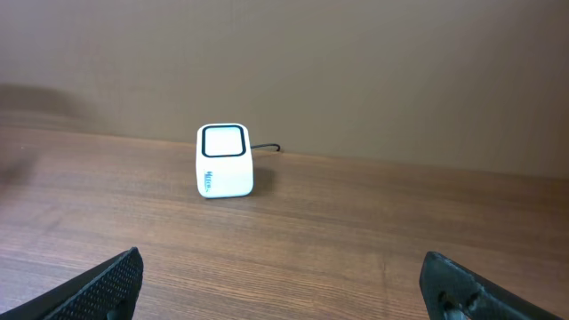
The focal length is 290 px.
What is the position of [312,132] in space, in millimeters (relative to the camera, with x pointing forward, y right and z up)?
(619, 66, 57)

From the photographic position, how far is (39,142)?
656 millimetres

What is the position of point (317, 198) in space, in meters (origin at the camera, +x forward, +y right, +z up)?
(0.479, 0.060, -0.065)

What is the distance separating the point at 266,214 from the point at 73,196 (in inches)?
12.52

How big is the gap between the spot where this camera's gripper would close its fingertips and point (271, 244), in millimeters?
293

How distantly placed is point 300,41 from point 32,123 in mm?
717

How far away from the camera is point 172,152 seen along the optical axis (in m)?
0.627

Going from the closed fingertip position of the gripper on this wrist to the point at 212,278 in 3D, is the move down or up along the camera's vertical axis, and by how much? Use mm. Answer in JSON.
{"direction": "down", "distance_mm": 99}

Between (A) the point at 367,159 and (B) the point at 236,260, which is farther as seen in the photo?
(A) the point at 367,159

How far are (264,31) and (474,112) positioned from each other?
1.405 feet

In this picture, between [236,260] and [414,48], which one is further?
[414,48]

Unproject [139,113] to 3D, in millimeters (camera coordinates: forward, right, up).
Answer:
(670, -333, 107)

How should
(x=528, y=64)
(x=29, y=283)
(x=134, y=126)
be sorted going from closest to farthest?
(x=29, y=283)
(x=528, y=64)
(x=134, y=126)

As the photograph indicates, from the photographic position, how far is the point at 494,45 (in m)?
0.492

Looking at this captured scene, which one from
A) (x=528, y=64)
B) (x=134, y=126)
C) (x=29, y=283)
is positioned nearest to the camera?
(x=29, y=283)

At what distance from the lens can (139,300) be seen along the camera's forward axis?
29.5 centimetres

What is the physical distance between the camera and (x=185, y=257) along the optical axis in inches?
13.83

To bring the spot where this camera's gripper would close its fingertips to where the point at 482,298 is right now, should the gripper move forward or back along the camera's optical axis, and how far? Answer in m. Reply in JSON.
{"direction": "back", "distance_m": 0.028}

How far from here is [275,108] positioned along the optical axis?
61.0 centimetres

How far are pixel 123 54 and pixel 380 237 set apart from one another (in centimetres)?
62.0

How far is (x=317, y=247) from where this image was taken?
0.375m

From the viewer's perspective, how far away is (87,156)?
601mm

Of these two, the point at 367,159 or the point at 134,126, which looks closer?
the point at 367,159

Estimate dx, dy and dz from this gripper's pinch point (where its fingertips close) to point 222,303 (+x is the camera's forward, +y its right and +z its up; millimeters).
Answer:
(200, -60, -113)

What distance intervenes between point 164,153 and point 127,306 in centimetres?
57.6

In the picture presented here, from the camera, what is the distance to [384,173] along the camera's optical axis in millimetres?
566

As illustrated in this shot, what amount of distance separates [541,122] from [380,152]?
29.1 centimetres
